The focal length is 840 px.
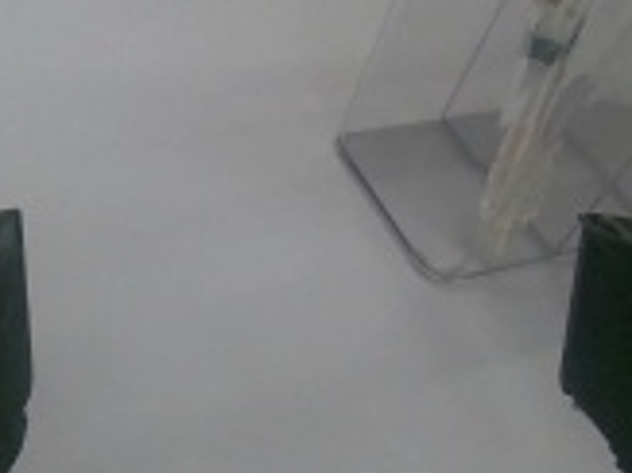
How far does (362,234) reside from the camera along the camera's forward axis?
23.3 centimetres

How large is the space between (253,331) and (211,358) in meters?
0.014

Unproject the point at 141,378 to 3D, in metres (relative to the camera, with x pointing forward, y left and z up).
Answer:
(0.181, 0.039, -0.031)

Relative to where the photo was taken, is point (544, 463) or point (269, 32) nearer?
point (544, 463)

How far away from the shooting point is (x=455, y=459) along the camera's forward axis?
0.193 m

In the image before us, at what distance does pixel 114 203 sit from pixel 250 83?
7.1 centimetres

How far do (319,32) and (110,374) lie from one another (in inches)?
6.26

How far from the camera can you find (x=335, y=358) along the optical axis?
7.95 inches

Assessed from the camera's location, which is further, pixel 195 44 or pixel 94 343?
pixel 195 44

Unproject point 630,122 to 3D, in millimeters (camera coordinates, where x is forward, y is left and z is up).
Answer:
(205, -71, 26)

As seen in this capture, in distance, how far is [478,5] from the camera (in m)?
0.199

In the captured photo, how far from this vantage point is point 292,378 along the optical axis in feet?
0.636

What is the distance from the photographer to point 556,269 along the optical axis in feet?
0.810

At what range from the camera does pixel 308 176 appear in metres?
0.242

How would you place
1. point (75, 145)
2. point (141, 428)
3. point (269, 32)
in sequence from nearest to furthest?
point (141, 428)
point (75, 145)
point (269, 32)

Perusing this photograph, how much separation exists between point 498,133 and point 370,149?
45 millimetres

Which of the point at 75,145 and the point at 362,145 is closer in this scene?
the point at 75,145

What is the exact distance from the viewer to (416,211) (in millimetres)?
240

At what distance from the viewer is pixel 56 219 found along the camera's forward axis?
8.04 inches

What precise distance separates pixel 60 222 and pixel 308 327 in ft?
0.218

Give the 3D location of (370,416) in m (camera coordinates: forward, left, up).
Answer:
(0.194, -0.012, -0.041)

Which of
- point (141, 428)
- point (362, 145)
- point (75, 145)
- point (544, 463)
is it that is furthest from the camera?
point (362, 145)

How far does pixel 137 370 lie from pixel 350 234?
75mm
